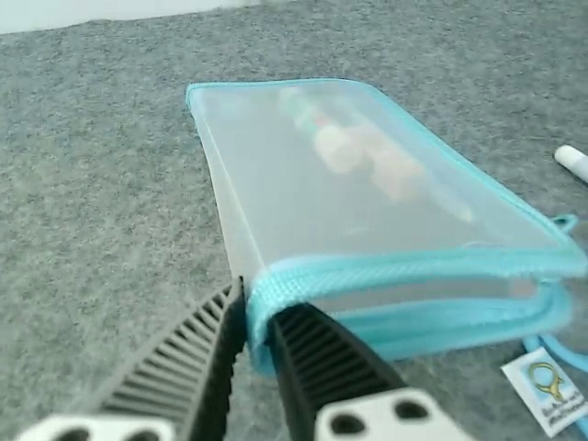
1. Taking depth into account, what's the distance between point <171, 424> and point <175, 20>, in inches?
Best guess: 15.4 inches.
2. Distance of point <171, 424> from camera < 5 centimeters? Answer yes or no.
no
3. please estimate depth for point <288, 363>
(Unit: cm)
Around 9.3 centimeters.
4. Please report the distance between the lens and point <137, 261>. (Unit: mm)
Around 224 millimeters.
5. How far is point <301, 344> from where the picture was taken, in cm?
That's 9.8 centimeters.
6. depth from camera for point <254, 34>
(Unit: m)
I'd estimate 0.367 meters.
